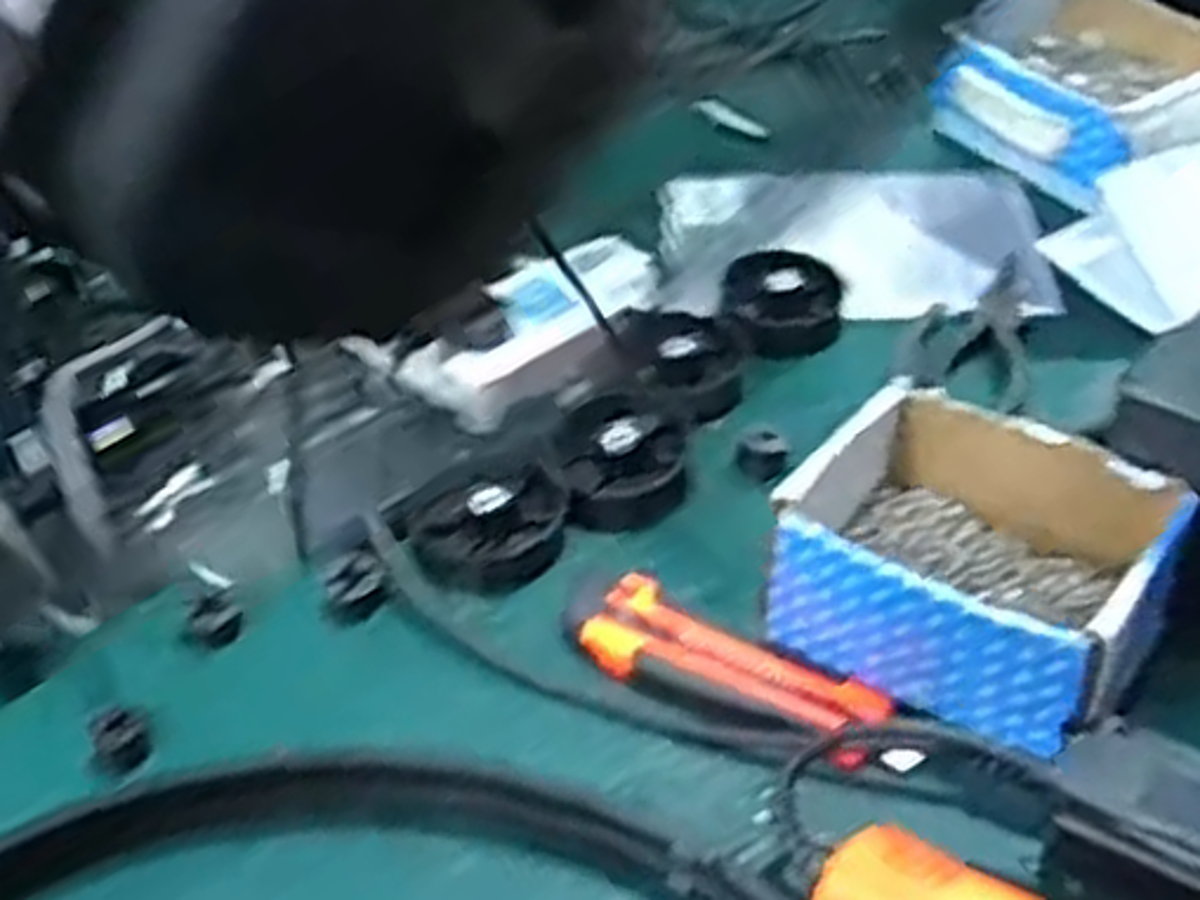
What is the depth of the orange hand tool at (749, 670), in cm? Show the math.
Edge pixels: (580, 597), (842, 727)
Real span parallel to the image plane ≈ 12.0 cm
Span in pixels = √((842 − 580)² + (727 − 597)²) = 292 px
Focal length ≈ 1590 px
Distance from the camera = focal length × real span / span in pixels = 1590 × 12.0 / 292 = 65.3 cm
